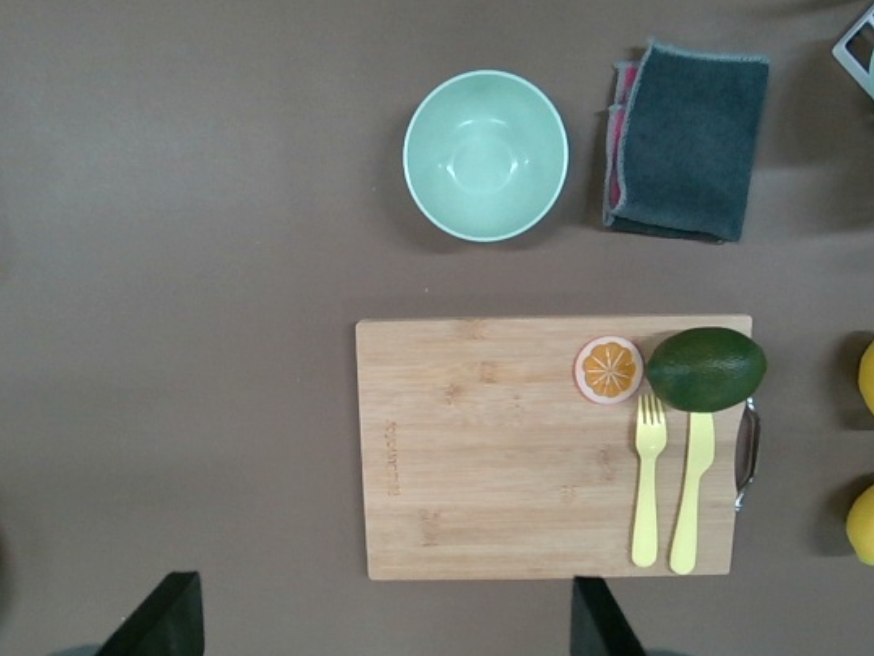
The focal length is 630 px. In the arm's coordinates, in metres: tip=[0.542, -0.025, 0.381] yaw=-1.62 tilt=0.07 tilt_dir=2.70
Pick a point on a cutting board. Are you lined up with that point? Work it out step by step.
Cutting board: at (496, 448)
Spot straight below the gripper: (429, 353)
Gap right in the image ≈ 0.056 m
Gap up in the image ≈ -0.084 m
Image right, in the arm's axes = (cos(yaw), sin(yaw)) = (cos(-1.62), sin(-1.62)) = (-0.049, -0.999)
Image up, in the arm's axes = (-sin(yaw), cos(yaw)) = (0.999, -0.049)
Move = gap right * image right + gap up * image up = 0.056 * (-0.049, -0.999) + (-0.084) * (0.999, -0.049) = (-0.087, -0.052) m
Goal = tip + move = (0.542, -0.025) + (-0.087, -0.052) = (0.455, -0.077) m
Length of the move = sqrt((-0.087)^2 + (-0.052)^2) = 0.101 m
Lined up (within 0.02 m)? 0.101 >= 0.02, so no
